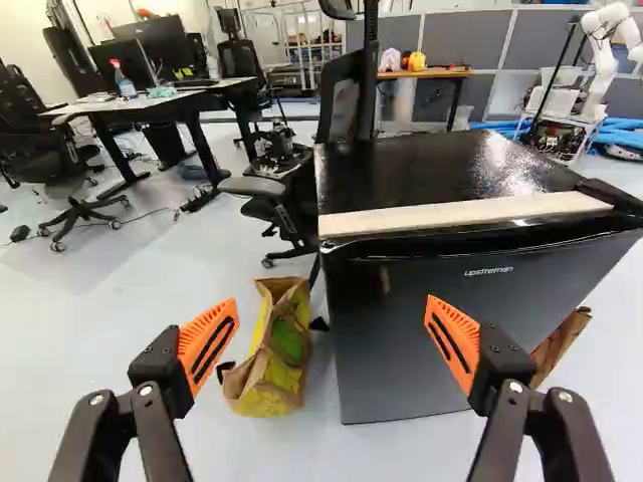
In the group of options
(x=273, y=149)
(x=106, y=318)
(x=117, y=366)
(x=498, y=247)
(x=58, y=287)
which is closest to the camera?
(x=498, y=247)

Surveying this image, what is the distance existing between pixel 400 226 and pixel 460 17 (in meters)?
3.164

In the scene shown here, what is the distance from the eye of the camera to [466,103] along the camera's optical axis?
2702 millimetres

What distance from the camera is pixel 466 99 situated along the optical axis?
267.6 centimetres

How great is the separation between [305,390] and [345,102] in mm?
1010

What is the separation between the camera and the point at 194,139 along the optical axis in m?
1.731

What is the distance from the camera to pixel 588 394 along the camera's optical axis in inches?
32.30

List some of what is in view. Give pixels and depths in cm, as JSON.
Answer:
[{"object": "bag", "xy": [272, 362], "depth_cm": 79.0}]

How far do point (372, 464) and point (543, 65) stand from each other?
142.15 inches

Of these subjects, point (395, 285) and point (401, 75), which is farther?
point (401, 75)

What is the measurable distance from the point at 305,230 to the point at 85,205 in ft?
6.964

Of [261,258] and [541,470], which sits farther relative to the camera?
[261,258]

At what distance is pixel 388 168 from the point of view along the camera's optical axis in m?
0.462

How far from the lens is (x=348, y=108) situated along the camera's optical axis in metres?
0.755

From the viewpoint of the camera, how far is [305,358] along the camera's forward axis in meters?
0.969

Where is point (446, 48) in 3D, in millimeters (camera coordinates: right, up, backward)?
(1191, 2111, -2434)

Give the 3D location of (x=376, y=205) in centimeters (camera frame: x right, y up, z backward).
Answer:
(6.8, 7.1, -36.6)

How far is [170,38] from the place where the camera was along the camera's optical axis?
161.5 centimetres
